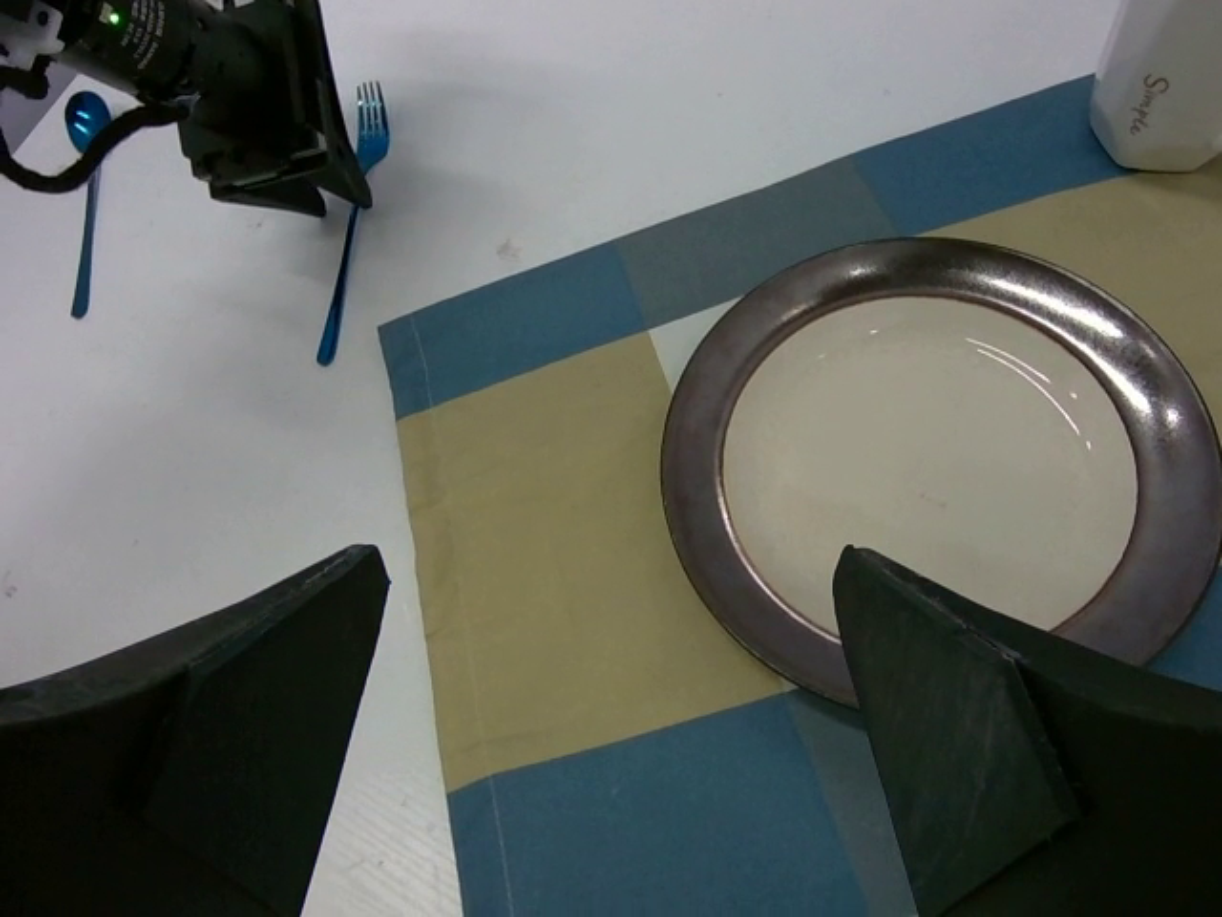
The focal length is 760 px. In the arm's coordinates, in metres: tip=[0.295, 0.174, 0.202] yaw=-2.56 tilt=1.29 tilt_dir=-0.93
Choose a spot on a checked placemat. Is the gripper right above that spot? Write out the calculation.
Checked placemat: at (554, 575)
Where the gripper would land: (710, 689)
Error right in the image ≈ -0.071 m
Error up in the image ≈ 0.055 m
Image right, in the arm's axes = (cos(yaw), sin(yaw)) = (cos(-2.56), sin(-2.56)) = (-0.836, -0.549)
Image up, in the arm's axes = (-sin(yaw), cos(yaw)) = (0.549, -0.836)
Move = error right × image right + error up × image up = -0.071 × (-0.836, -0.549) + 0.055 × (0.549, -0.836) = (0.090, -0.007) m
Target = tip + move = (0.295, 0.174) + (0.090, -0.007) = (0.385, 0.167) m
Distance to move = √(0.090² + (-0.007)²) = 0.090 m
Lined up (within 0.02 m)? 0.090 ≥ 0.02, so no
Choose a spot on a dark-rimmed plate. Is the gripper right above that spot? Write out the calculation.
Dark-rimmed plate: at (936, 440)
Where the gripper would land: (710, 689)
Error right in the image ≈ 0.109 m
Error up in the image ≈ 0.104 m
Image right, in the arm's axes = (cos(yaw), sin(yaw)) = (cos(-2.56), sin(-2.56)) = (-0.836, -0.549)
Image up, in the arm's axes = (-sin(yaw), cos(yaw)) = (0.549, -0.836)
Move = error right × image right + error up × image up = 0.109 × (-0.836, -0.549) + 0.104 × (0.549, -0.836) = (-0.034, -0.147) m
Target = tip + move = (0.295, 0.174) + (-0.034, -0.147) = (0.261, 0.027) m
Distance to move = √((-0.034)² + (-0.147)²) = 0.151 m
Lined up (within 0.02 m)? 0.151 ≥ 0.02, so no
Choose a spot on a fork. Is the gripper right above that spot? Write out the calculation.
Fork: at (350, 228)
Where the gripper would land: (710, 689)
Error right in the image ≈ -0.216 m
Error up in the image ≈ 0.295 m
Image right, in the arm's axes = (cos(yaw), sin(yaw)) = (cos(-2.56), sin(-2.56)) = (-0.836, -0.549)
Image up, in the arm's axes = (-sin(yaw), cos(yaw)) = (0.549, -0.836)
Move = error right × image right + error up × image up = -0.216 × (-0.836, -0.549) + 0.295 × (0.549, -0.836) = (0.343, -0.128) m
Target = tip + move = (0.295, 0.174) + (0.343, -0.128) = (0.638, 0.046) m
Distance to move = √(0.343² + (-0.128)²) = 0.366 m
Lined up (within 0.02 m)? 0.366 ≥ 0.02, so no
